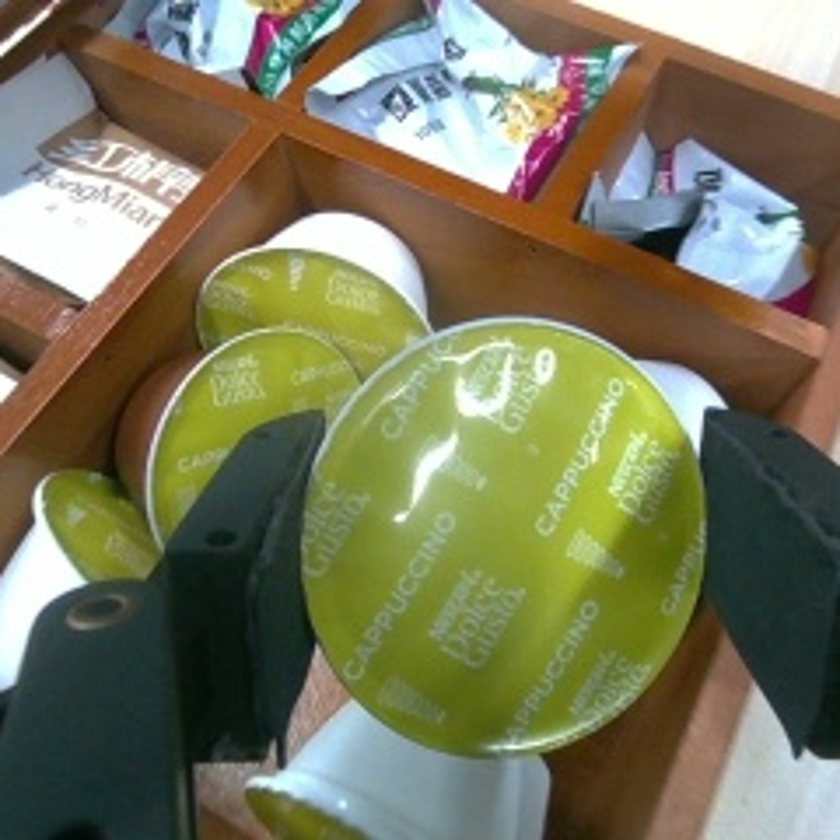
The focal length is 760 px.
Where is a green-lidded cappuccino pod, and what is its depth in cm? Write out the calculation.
Position in the image: (505, 530)
Endpoints: (504, 320), (504, 754)
Span in pixels = 754 − 320 = 434 px
Physical span ≈ 5.0 cm
Depth = focal length × physical span / span in pixels = 760 × 5.0 / 434 = 8.8 cm
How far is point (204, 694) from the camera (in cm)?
6.8
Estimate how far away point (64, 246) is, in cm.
16.1
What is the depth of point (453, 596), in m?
0.082
